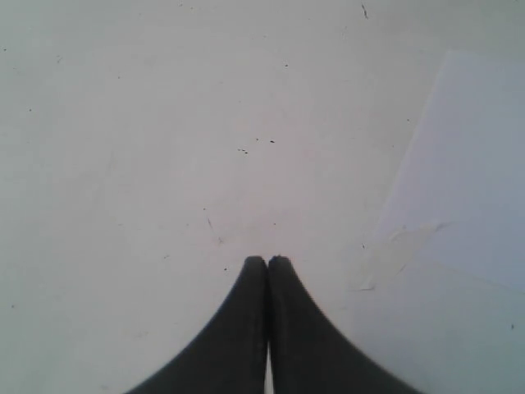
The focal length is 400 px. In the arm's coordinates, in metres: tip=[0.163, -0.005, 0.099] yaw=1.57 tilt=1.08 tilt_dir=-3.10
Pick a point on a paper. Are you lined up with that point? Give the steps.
Paper: pixel (468, 164)
Spot straight below the gripper: (281, 389)
Gap right in the image ≈ 0.136 m
Gap up in the image ≈ 0.141 m
Image right, in the arm's axes = (cos(yaw), sin(yaw)) = (cos(1.57), sin(1.57)) = (0.001, 1.000)
Image up, in the arm's axes = (-sin(yaw), cos(yaw)) = (-1.000, 0.001)
Move = gap right × image right + gap up × image up = 0.136 × (0.001, 1.000) + 0.141 × (-1.000, 0.001) = (-0.141, 0.136) m
Target = tip + move = (0.163, -0.005) + (-0.141, 0.136) = (0.022, 0.131) m
Length of the move = √((-0.141)² + 0.136²) = 0.196 m
Lined up (within 0.02 m)? 0.196 ≥ 0.02, so no
